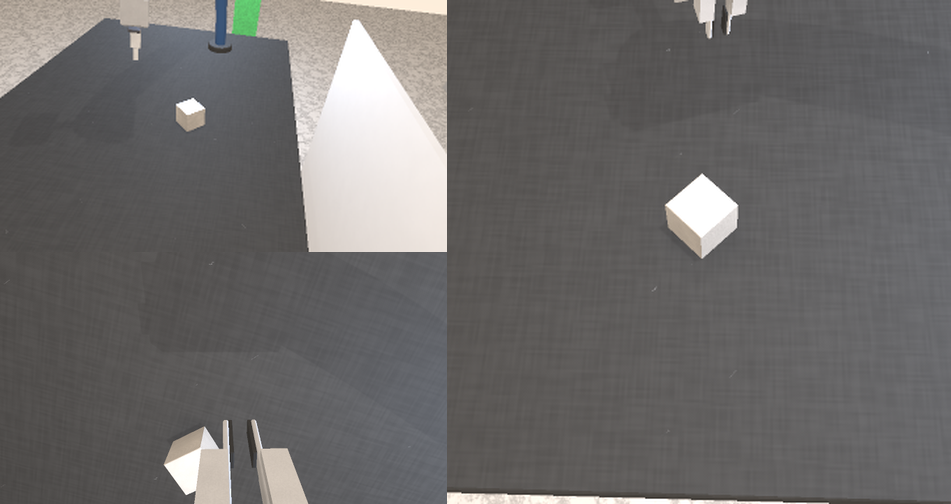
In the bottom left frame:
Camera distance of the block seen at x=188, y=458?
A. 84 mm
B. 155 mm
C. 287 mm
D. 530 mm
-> C. 287 mm
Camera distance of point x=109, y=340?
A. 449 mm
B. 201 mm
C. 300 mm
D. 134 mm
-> C. 300 mm
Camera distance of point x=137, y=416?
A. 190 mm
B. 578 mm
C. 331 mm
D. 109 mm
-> C. 331 mm
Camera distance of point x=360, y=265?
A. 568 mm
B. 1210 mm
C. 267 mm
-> C. 267 mm
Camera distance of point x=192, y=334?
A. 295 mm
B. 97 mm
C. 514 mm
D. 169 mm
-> A. 295 mm
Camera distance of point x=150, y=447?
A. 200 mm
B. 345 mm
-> B. 345 mm
